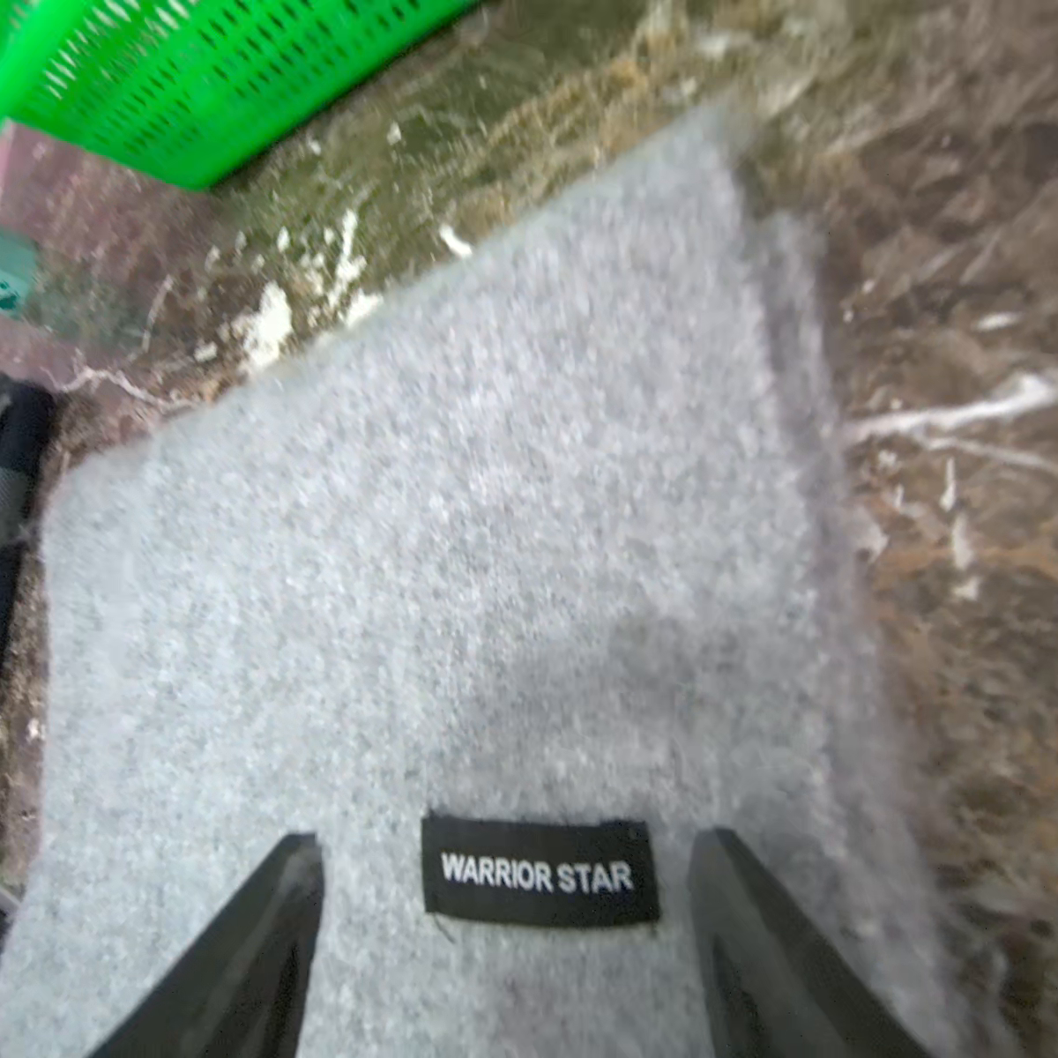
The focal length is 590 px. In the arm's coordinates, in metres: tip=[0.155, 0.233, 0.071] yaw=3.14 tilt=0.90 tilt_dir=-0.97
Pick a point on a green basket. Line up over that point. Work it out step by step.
Green basket: at (172, 85)
Spot straight below the gripper: (602, 826)
Gap right in the image ≈ -0.163 m
Gap up in the image ≈ 0.249 m
Image right, in the arm's axes = (cos(yaw), sin(yaw)) = (cos(3.14), sin(3.14)) = (-1.000, 0.002)
Image up, in the arm's axes = (-sin(yaw), cos(yaw)) = (-0.002, -1.000)
Move = gap right · image right + gap up · image up = -0.163 · (-1.000, 0.002) + 0.249 · (-0.002, -1.000) = (0.163, -0.249) m
New position = tip + move = (0.155, 0.233) + (0.163, -0.249) = (0.318, -0.016) m
Length of the move = √(0.163² + (-0.249)²) = 0.298 m
Already lined up (within 0.02 m)? 0.298 ≥ 0.02, so no
